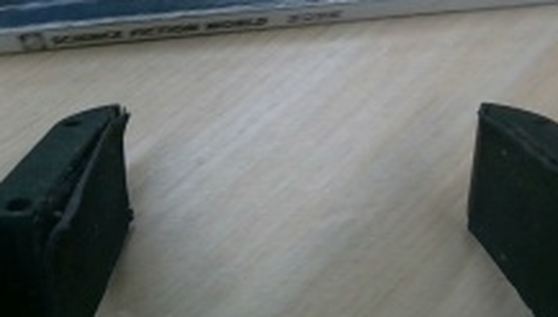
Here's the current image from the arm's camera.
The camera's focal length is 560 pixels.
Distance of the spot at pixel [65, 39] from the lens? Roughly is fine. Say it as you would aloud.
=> One hundred seventeen millimetres
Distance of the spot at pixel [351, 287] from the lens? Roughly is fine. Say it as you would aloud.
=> One hundred seven millimetres
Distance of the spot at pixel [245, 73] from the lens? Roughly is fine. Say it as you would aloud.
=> One hundred twenty-two millimetres
